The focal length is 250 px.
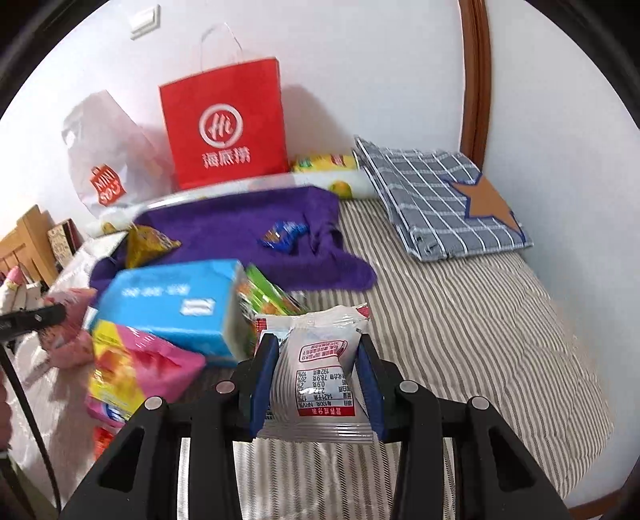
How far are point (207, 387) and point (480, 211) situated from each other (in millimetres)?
456

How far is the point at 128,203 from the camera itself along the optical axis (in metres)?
0.389

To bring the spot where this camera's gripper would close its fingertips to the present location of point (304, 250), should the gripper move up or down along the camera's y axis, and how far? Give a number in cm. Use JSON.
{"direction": "up", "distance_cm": 7.0}

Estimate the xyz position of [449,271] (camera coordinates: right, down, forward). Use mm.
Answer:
(168, -8, 280)

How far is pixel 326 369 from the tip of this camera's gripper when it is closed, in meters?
0.034

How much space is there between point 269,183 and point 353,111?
28.0cm

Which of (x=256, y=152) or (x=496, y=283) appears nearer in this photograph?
(x=496, y=283)

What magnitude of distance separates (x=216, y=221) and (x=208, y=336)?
273 millimetres

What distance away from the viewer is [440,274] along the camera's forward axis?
0.275m

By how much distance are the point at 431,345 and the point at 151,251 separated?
36.6cm

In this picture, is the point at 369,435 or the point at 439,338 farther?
the point at 439,338

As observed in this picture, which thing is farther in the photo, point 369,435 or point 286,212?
point 286,212

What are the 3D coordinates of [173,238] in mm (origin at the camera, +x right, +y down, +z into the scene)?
(-233, -65, 352)

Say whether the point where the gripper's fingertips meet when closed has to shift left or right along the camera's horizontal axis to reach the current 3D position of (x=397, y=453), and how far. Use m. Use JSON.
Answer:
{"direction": "right", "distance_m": 0.057}

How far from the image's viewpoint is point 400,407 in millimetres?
68

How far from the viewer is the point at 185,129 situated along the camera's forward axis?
1.147 ft

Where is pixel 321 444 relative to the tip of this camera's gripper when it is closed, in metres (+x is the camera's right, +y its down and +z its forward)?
(0.002, 0.081, 0.017)

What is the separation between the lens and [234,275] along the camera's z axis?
20.1 cm

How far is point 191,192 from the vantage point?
15.37 inches

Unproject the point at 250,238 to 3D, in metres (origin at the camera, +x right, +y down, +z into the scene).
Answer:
(-0.092, -0.056, 0.335)

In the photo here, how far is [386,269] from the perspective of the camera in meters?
0.288

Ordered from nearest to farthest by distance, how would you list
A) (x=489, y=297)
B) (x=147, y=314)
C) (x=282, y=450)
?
(x=282, y=450) → (x=147, y=314) → (x=489, y=297)

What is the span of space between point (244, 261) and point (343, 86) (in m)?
0.448

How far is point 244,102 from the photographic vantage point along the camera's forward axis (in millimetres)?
331

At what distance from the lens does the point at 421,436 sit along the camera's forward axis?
0.172 feet

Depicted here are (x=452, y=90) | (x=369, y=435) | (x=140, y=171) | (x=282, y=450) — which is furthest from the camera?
(x=452, y=90)

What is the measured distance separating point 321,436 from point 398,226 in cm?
30.1
